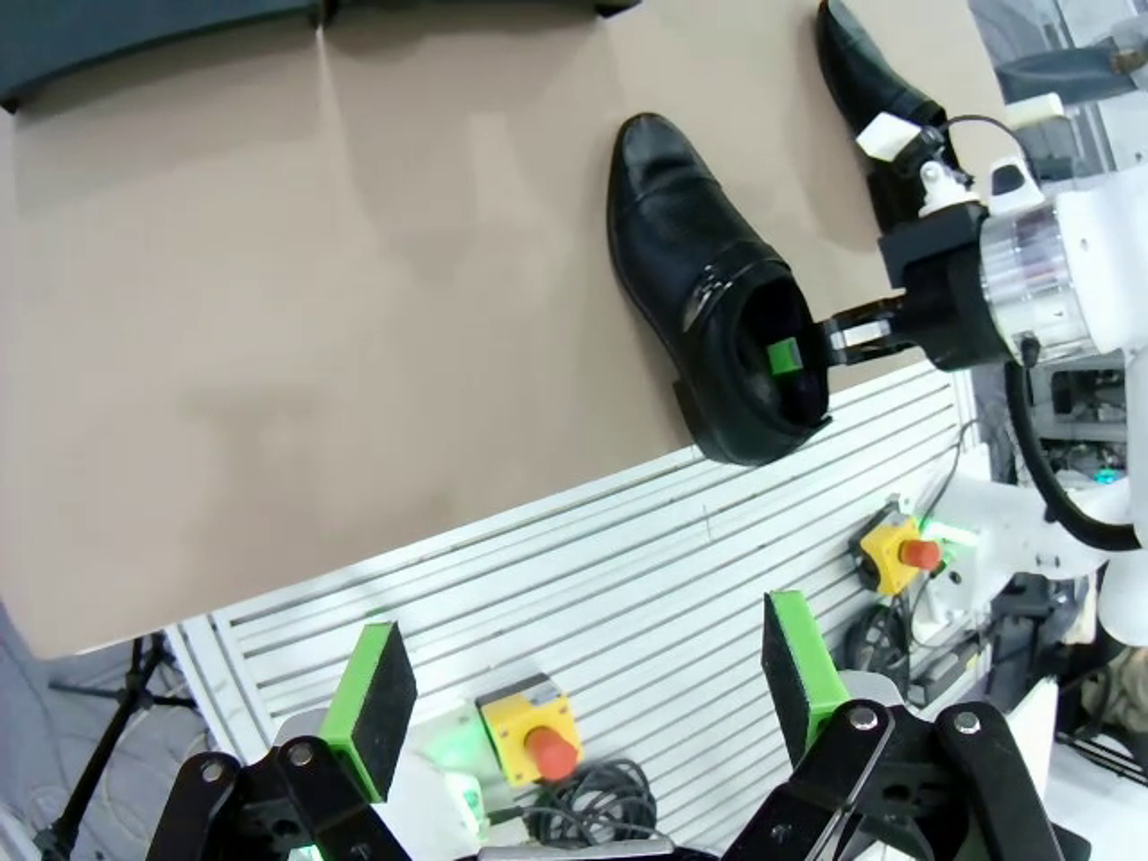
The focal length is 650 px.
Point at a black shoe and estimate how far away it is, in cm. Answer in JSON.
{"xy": [714, 291], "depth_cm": 41.1}
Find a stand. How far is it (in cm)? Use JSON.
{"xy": [137, 691], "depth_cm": 76.3}
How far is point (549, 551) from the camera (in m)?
0.60
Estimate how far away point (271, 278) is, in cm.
36.5
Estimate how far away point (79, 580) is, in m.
0.32
